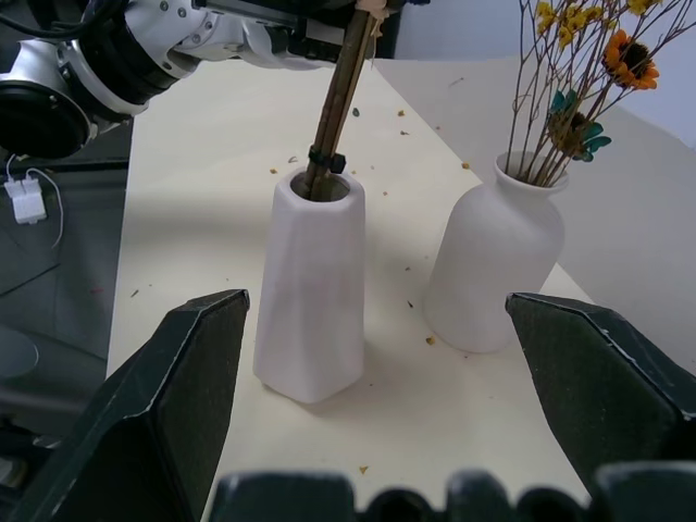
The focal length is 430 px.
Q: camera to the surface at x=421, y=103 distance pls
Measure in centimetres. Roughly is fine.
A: The surface at x=421, y=103 sits about 68 cm away.
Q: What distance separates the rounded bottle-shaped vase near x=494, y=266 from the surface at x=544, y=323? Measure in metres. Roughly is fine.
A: Somewhere around 0.20 m.
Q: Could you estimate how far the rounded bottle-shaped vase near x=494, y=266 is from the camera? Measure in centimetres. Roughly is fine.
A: The rounded bottle-shaped vase near x=494, y=266 sits about 28 cm away.
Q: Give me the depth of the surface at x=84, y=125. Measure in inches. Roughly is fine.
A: Close to 12 in.
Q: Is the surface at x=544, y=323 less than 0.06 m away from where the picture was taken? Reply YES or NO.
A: NO
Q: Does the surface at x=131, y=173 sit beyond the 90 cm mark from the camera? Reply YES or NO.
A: NO
